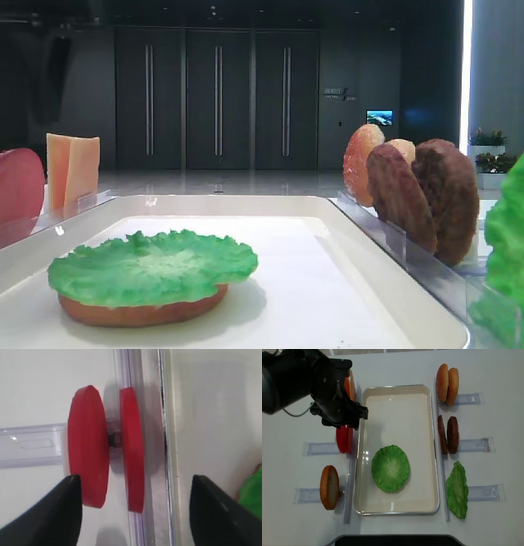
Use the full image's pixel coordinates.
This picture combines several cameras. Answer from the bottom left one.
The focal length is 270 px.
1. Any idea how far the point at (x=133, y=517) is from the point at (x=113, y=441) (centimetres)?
6.9 centimetres.
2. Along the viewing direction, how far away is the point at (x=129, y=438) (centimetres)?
14.6 centimetres.
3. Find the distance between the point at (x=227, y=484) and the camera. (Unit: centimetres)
22.9 centimetres.
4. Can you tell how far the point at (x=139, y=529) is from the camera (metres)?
0.244 metres.
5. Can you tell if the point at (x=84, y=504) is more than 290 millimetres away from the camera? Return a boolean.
False
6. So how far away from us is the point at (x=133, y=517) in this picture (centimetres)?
24.3 centimetres.
